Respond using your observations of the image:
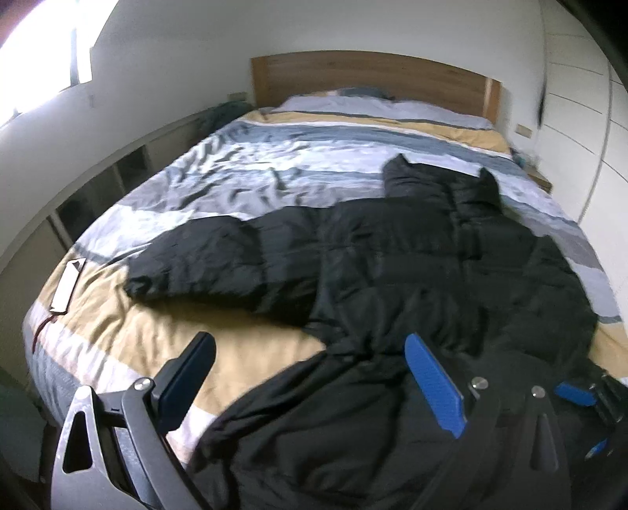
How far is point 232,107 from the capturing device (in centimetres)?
141.0

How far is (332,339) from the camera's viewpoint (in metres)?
0.257

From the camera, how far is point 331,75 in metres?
1.293

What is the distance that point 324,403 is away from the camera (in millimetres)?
178

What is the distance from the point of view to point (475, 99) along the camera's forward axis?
3.609 ft

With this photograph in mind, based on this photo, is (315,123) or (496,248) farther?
(315,123)

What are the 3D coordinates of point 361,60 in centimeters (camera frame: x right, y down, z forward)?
(34.2, -138.4, 117.4)

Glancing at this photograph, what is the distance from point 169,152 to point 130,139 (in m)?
0.356

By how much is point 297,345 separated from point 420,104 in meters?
1.573

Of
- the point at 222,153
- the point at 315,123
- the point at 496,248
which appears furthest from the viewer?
the point at 315,123

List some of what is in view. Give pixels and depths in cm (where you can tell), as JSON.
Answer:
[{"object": "wooden headboard", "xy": [369, 79], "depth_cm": 125.4}, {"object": "phone-like slab", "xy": [68, 284]}, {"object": "striped bed", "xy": [298, 184], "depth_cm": 58.6}]

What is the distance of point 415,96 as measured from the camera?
1.250 metres

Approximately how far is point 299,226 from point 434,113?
1.371 meters

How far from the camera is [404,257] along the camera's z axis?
33.3 cm

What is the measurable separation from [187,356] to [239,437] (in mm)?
136

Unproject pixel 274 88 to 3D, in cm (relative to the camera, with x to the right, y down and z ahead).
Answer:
(-26.8, -130.1, 142.2)

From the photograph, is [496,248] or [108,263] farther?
[108,263]

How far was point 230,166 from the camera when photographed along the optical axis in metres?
0.701
